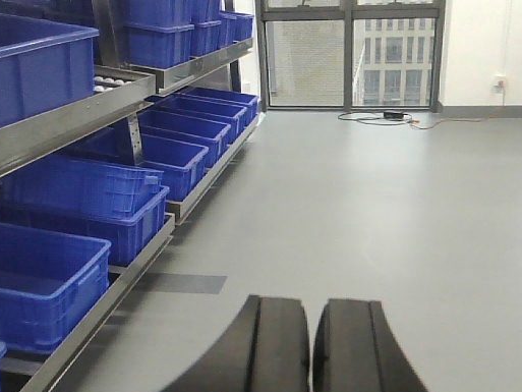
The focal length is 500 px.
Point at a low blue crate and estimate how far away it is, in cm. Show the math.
Location: (155, 46)
Edges: (158, 67), (159, 28)
Apparent span = sqrt((159 - 158)^2 + (67 - 28)^2) = 39 px
True span: about 14.4 cm
Distance = focal length * true span / apparent span = 500 * 14.4 / 39 = 184.6 cm
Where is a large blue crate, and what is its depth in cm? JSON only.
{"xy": [38, 60], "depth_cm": 117.9}
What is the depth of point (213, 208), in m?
2.67
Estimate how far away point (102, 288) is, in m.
1.42
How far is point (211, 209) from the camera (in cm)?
266.0
